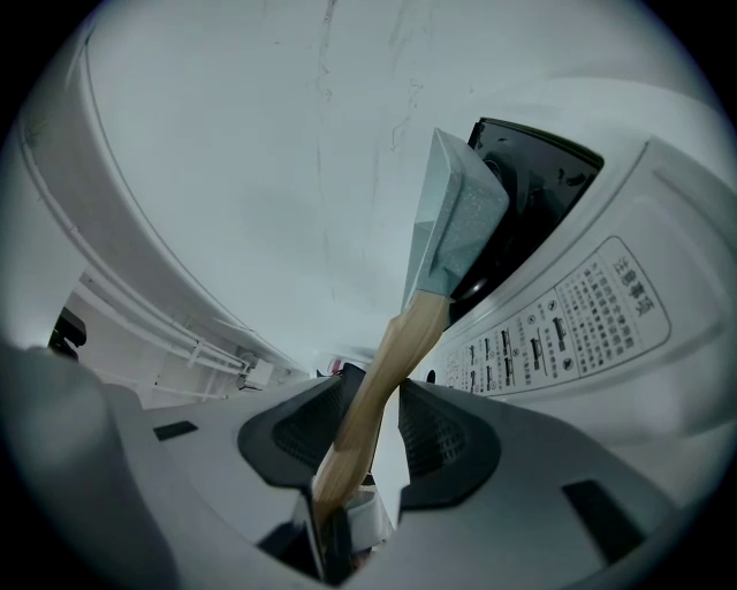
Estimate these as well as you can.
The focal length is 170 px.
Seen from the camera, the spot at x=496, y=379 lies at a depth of 2.8 inches.
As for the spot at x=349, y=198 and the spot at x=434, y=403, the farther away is the spot at x=349, y=198.
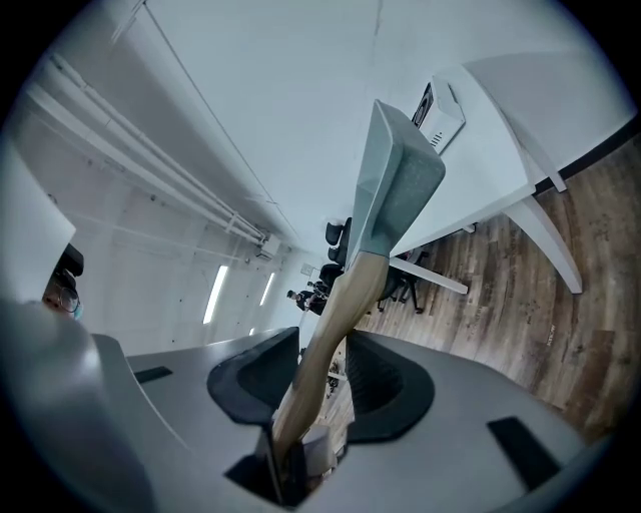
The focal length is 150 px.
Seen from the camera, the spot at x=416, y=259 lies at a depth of 60.3 inches.
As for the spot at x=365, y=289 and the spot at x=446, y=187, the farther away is the spot at x=446, y=187.
